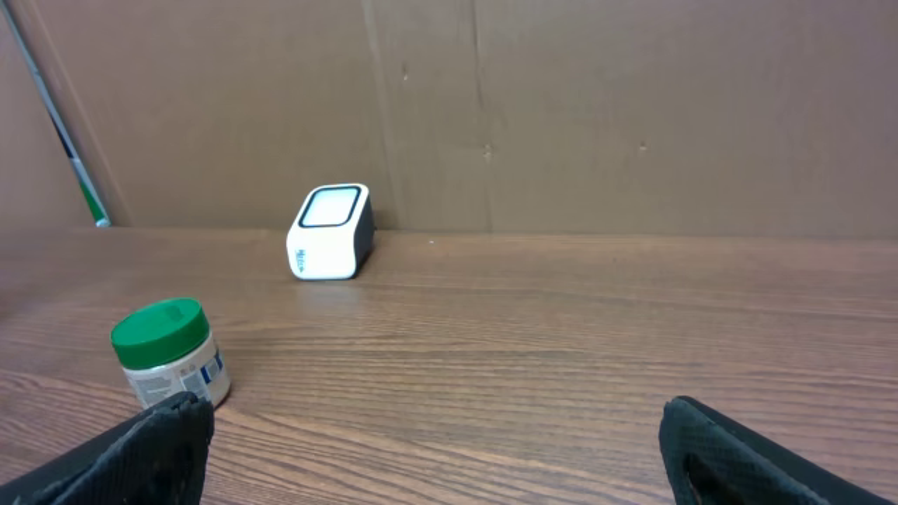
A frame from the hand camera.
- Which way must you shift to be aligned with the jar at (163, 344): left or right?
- Relative to my fingers, the jar at (163, 344) is on my left.
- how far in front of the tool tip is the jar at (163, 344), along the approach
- In the gripper's forward direction, the gap from the tips to the jar at (163, 344) measures 205 mm.
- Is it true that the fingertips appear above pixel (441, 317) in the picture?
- No.
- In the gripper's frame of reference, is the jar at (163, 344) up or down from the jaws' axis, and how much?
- The gripper's vertical error to the jar at (163, 344), expressed in its own frame, is 133 mm down.
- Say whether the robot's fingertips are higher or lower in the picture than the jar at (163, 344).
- In the picture, the robot's fingertips appear lower than the jar at (163, 344).
